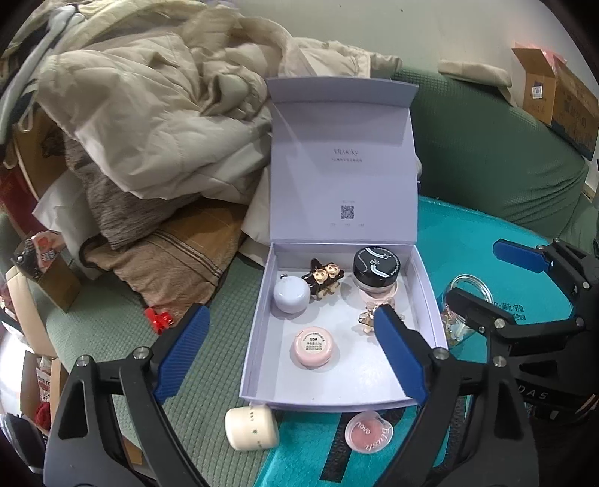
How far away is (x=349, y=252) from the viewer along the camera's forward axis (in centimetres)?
33.7

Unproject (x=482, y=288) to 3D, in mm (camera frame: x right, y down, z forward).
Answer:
(247, 59, 223)

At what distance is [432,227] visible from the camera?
43.0cm

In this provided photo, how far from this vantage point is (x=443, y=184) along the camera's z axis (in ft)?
1.575

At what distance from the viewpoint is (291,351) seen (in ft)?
0.889

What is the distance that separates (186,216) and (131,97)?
209 millimetres

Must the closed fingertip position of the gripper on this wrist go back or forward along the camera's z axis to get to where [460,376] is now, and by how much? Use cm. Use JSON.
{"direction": "back", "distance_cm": 7.5}

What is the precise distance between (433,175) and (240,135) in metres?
0.465

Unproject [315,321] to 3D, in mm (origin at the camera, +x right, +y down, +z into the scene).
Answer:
(28, 105, 298)

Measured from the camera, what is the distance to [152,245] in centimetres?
29.8

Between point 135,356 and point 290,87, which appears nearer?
point 135,356

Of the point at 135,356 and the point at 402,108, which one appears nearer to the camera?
the point at 135,356

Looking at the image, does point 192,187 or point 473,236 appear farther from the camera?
point 473,236

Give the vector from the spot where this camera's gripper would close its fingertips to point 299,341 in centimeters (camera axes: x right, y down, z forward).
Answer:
(0.7, 8.1, 12.6)

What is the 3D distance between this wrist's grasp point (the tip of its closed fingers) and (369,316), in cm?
17.4

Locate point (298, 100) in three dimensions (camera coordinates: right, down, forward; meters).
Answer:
(0.006, -0.208, 0.289)

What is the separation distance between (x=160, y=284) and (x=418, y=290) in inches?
14.72

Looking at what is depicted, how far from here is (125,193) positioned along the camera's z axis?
251 millimetres

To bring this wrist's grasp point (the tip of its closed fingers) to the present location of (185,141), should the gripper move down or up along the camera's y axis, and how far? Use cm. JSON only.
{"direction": "up", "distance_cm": 15.7}

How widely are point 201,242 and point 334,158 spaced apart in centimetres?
23.2

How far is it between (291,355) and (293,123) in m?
0.317

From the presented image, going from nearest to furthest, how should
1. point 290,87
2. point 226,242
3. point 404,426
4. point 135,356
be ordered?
point 135,356, point 404,426, point 290,87, point 226,242

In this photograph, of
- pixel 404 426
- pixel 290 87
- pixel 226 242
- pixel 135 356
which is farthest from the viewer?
pixel 226 242

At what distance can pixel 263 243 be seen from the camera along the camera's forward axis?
1.164 ft

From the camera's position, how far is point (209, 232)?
34.5cm

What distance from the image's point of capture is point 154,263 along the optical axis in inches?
11.56

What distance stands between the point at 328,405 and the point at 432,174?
54.5cm
